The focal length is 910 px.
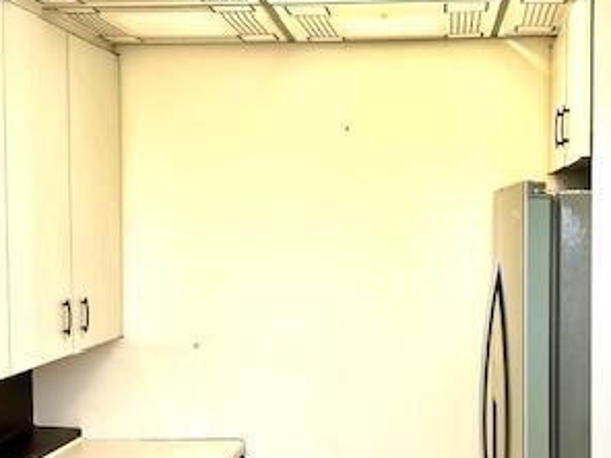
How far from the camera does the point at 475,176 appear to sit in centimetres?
316

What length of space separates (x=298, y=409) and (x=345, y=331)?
33cm

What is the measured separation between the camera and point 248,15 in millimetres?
2856

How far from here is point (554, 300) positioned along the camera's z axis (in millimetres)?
2261

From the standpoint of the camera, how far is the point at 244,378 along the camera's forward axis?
3278mm

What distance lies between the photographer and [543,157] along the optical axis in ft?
10.3

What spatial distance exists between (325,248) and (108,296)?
2.51 ft

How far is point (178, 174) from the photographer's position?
3.32 meters

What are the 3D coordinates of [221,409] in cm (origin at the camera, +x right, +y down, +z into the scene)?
(-30, 65, 328)

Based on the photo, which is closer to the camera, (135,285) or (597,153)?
(597,153)

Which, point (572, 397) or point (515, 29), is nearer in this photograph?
point (572, 397)

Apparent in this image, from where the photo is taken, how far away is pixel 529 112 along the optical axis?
3.14m

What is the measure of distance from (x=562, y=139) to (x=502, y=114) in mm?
426

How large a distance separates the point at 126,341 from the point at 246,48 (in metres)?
1.14

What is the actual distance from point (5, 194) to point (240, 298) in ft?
3.37

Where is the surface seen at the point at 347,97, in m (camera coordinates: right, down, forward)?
(0.15, -0.46, 3.24)

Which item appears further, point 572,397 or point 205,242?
point 205,242

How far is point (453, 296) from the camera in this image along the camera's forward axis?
10.4 feet

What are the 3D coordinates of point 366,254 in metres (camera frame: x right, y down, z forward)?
(0.22, 0.09, 3.22)

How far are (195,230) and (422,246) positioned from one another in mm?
814

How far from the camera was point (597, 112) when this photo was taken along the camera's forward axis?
2.26m
